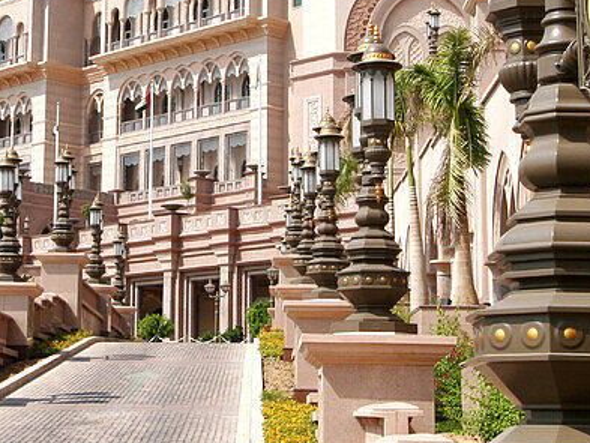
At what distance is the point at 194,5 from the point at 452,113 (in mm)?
43680

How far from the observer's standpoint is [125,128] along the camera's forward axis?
247 feet

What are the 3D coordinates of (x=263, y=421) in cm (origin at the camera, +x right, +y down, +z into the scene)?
(-45, 273, 1972)

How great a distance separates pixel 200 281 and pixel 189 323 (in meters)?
2.08

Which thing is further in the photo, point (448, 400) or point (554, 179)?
point (448, 400)

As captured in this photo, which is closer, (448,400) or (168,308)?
(448,400)

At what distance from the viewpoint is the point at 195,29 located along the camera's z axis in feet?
231

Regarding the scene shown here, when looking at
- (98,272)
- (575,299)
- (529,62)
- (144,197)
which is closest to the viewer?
(575,299)

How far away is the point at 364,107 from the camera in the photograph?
15.1 m

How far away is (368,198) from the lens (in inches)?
576

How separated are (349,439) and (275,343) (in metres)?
21.6

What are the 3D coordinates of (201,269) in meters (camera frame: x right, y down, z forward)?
(-3.94, 2.01, 59.83)

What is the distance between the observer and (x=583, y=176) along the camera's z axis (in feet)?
20.3

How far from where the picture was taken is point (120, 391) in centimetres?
2475

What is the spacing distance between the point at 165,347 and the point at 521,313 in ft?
97.9

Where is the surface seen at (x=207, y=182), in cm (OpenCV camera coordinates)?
(-391, -175, 6339)

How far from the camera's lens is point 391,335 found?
12945 millimetres

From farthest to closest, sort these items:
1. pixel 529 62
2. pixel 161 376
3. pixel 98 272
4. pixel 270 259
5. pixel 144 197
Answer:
pixel 144 197
pixel 270 259
pixel 98 272
pixel 161 376
pixel 529 62

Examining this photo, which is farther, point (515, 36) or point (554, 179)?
point (515, 36)

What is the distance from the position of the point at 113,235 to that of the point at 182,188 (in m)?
5.18

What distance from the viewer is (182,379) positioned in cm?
2753

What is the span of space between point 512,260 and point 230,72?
213 ft

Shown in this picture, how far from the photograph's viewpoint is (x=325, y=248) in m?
22.8
